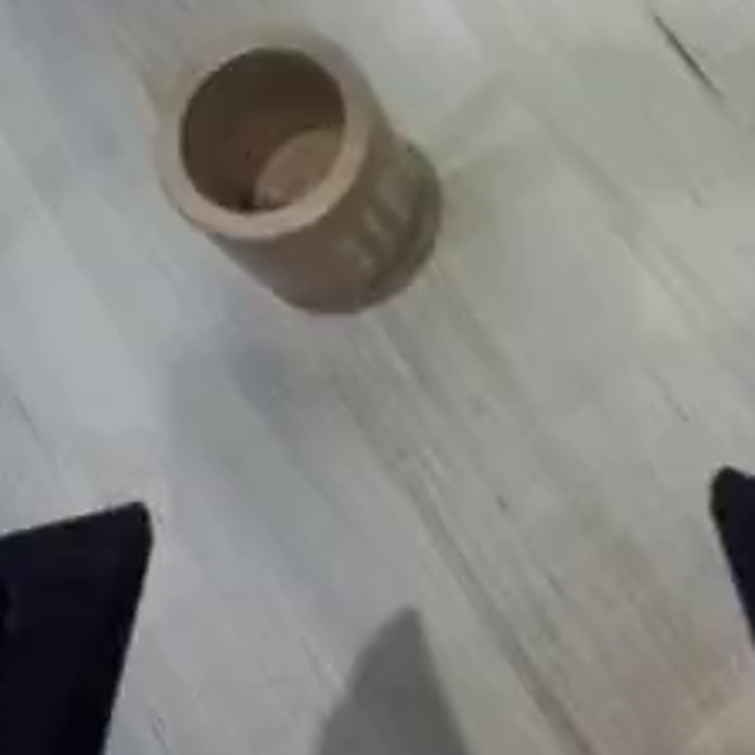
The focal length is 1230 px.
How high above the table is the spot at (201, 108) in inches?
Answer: 2.1 inches
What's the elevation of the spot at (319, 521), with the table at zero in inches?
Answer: 0.0 inches
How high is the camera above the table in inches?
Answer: 13.1 inches
